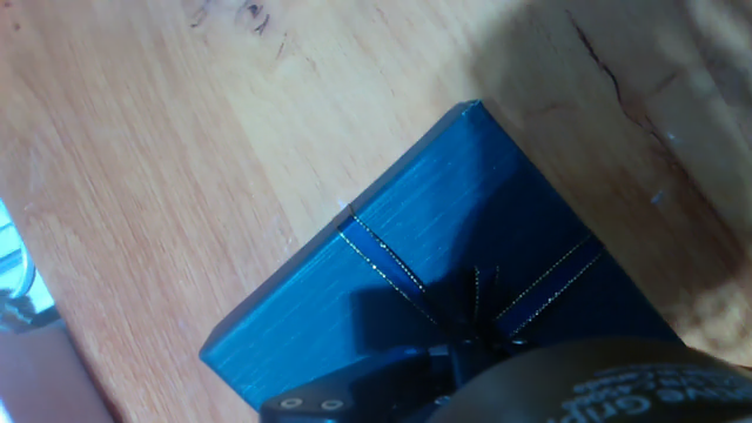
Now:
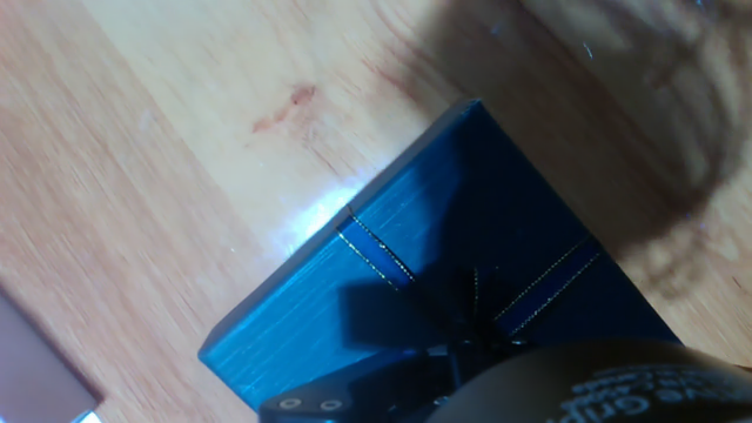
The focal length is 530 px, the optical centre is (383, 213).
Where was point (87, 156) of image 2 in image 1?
[205, 256]
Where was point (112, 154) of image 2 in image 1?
[230, 258]
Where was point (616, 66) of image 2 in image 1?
out of view
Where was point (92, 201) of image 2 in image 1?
[201, 302]
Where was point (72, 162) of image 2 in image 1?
[188, 259]
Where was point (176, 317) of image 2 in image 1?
out of view
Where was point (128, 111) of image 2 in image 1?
[255, 218]
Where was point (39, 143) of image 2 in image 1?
[159, 235]
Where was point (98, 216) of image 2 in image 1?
[204, 319]
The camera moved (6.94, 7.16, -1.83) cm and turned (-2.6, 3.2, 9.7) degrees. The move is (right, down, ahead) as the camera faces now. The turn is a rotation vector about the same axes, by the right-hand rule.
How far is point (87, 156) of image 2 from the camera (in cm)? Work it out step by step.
Same point in image 1: (205, 256)
Lens distortion: small
With the camera's turn undone = (205, 256) rotated by (2.6, -3.2, -9.7) degrees = (180, 265)
Shift in y = 265 − 156 = 109 px
Pixels from centre = 265 − 213 = 52 px
Depth = (focal length × move down − pixels from centre × move ahead) / shift = (530 × 7.16 − 52 × (-1.83)) / 109 = (3794.8 − (-95.16)) / 109 = 3889.96 / 109 = 35.7 cm
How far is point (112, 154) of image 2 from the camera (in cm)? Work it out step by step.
Same point in image 1: (230, 258)
Lens distortion: small
With the camera's turn undone = (230, 258) rotated by (2.6, -3.2, -9.7) degrees = (206, 263)
Shift in y = 263 − 154 = 109 px
Pixels from centre = 263 − 213 = 50 px
Depth = (focal length × move down − pixels from centre × move ahead) / shift = (530 × 7.16 − 50 × (-1.83)) / 109 = (3794.8 − (-91.5)) / 109 = 3886.3 / 109 = 35.7 cm
